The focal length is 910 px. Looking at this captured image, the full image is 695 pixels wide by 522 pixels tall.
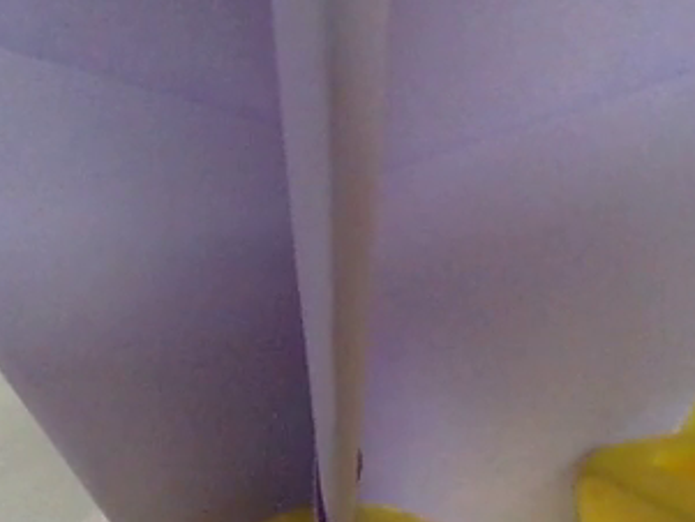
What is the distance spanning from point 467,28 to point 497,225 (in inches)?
0.86

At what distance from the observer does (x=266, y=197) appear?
0.097 metres

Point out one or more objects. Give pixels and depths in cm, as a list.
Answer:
- paper plane (559, 10): 10.0 cm

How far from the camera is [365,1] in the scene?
0.095 meters

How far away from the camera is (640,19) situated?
0.332 ft

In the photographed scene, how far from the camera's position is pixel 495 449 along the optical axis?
0.109 metres

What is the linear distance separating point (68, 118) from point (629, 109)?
62mm

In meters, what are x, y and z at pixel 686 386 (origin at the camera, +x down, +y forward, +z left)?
(0.015, 0.110, -0.041)

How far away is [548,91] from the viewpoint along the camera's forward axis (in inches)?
3.96

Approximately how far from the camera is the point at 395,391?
10.4 cm

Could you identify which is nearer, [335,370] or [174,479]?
[335,370]

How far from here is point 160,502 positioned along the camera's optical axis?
0.365 ft

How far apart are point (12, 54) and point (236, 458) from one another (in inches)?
2.06

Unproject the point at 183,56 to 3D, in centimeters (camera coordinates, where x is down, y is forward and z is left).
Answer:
(-2.2, 9.5, 1.7)

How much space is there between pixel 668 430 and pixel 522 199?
0.113 feet

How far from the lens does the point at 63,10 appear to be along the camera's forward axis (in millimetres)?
92

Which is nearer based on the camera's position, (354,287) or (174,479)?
(354,287)
